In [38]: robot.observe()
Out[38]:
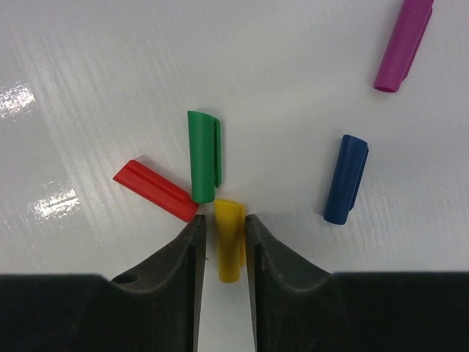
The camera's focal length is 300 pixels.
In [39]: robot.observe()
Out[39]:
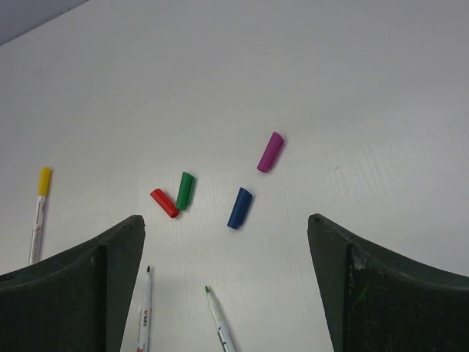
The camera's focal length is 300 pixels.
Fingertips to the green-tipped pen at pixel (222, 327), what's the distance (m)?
0.168 m
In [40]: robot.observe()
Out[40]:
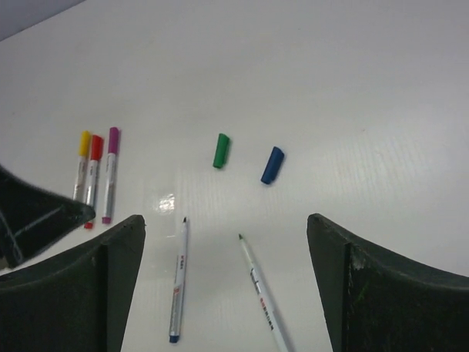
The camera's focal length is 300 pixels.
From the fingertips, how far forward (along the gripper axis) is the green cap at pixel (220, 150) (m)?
0.179 m
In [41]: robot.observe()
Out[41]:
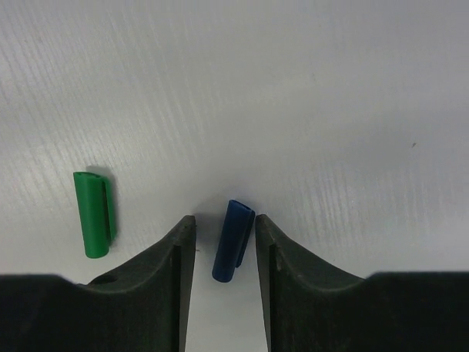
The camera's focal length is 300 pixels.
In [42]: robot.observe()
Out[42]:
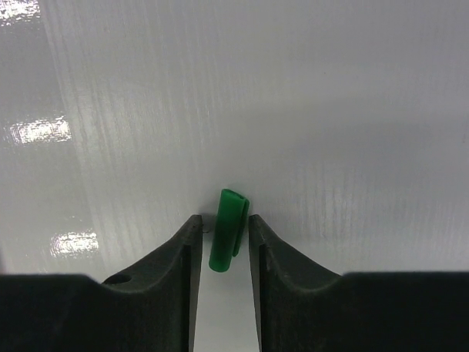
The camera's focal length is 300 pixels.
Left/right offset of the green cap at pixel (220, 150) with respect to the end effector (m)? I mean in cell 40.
left 0.007 m
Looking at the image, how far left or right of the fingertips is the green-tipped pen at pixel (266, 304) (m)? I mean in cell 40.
right 0.038 m
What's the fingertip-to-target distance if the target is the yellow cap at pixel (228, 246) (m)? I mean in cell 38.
0.013 m
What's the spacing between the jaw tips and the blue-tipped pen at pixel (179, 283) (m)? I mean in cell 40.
0.212 m
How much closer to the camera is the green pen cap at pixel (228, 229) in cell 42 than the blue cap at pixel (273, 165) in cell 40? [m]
0.186 m
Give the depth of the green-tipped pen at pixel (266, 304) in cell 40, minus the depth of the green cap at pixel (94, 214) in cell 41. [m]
0.153 m
